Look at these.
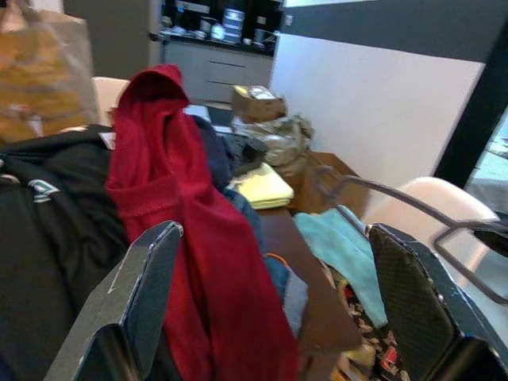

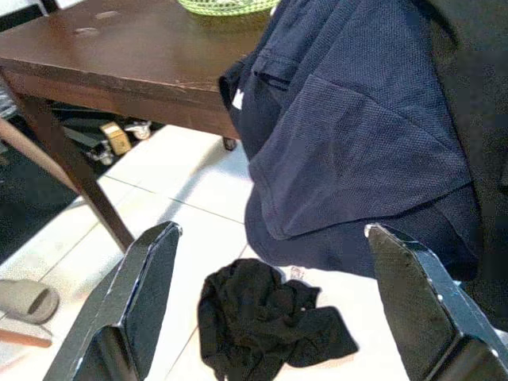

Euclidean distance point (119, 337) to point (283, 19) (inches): 8.6
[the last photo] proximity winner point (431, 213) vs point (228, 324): point (431, 213)
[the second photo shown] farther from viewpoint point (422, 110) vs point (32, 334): point (32, 334)
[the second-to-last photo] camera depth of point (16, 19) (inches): 25.1
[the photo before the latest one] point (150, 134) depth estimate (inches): 12.6
